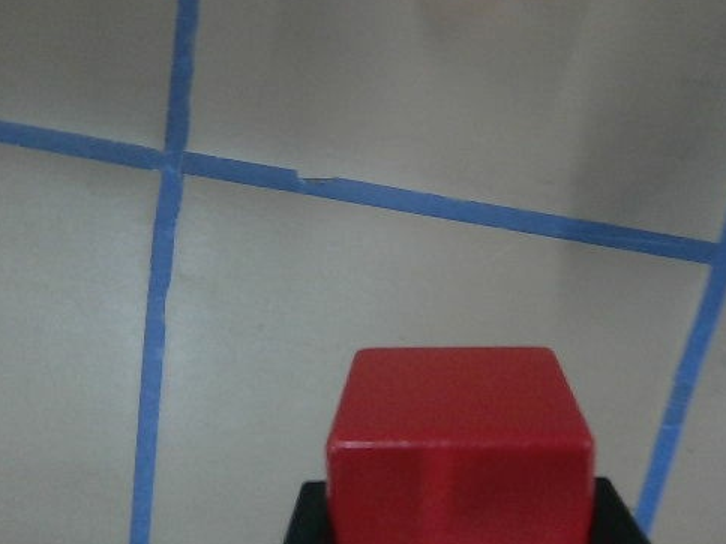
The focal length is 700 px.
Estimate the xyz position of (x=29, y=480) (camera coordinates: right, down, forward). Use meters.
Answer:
(-0.166, 0.104, 0.357)

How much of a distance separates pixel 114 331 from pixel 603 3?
0.258m

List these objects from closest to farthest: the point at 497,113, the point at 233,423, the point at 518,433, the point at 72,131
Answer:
1. the point at 518,433
2. the point at 497,113
3. the point at 72,131
4. the point at 233,423

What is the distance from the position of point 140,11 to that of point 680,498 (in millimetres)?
327

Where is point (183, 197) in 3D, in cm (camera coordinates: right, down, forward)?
(-7.9, -3.3, 31.2)

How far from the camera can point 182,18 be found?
0.293m

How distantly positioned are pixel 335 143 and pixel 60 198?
0.414 ft

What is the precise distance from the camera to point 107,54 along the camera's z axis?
0.300m

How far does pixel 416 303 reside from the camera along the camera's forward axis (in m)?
0.313

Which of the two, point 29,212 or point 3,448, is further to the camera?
point 3,448

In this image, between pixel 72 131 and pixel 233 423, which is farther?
pixel 233 423

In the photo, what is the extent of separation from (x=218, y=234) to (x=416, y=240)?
8.8 centimetres

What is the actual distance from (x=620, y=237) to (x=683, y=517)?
0.472 ft

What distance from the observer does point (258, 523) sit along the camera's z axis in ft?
1.151

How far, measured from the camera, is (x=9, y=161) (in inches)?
12.44

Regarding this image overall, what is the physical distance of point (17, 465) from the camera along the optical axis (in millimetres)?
355

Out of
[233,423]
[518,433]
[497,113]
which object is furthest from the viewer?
[233,423]

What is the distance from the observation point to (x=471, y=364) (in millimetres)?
156

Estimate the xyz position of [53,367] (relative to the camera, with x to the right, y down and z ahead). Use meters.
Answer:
(-0.147, 0.046, 0.339)

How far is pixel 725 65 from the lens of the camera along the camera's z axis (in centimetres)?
27.3

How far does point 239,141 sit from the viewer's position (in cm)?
30.3

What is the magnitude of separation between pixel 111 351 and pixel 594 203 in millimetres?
231

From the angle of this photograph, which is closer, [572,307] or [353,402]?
[353,402]
